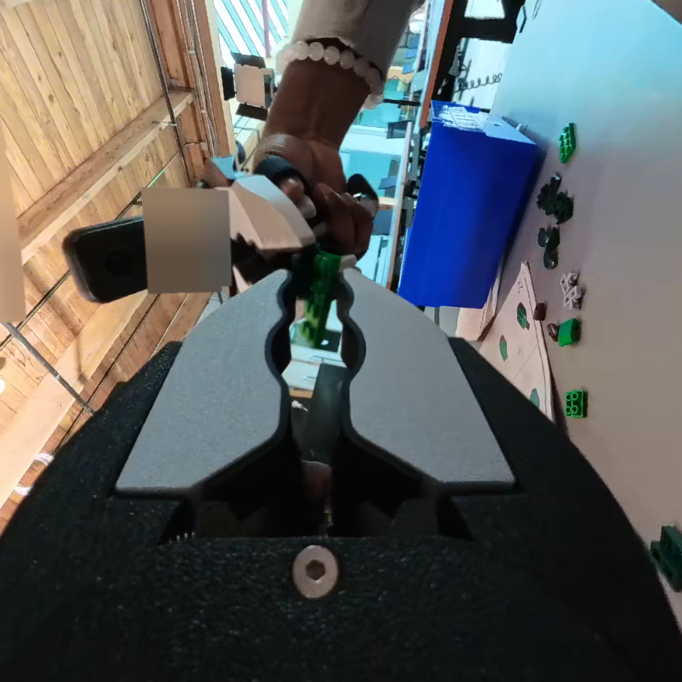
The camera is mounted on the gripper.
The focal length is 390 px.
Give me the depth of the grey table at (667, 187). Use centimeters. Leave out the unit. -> 20.5
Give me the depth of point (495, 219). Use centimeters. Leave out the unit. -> 41.1
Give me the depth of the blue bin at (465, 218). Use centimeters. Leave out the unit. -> 41.1
